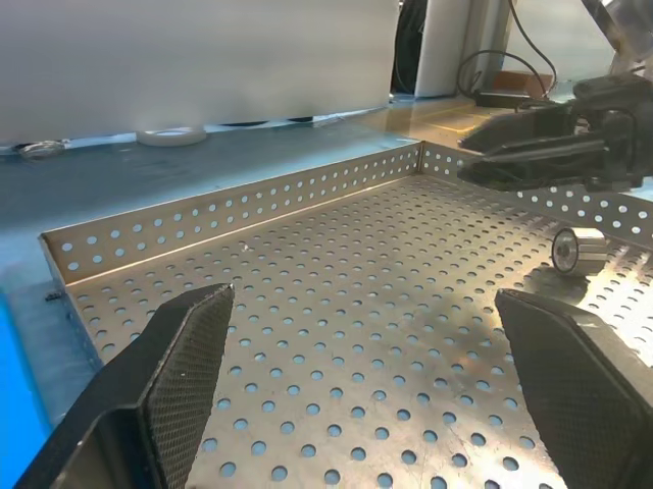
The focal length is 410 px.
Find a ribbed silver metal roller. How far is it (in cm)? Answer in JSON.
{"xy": [579, 252], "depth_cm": 27.7}
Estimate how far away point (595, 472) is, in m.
0.067
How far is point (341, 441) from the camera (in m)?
0.177
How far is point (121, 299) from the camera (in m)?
0.256
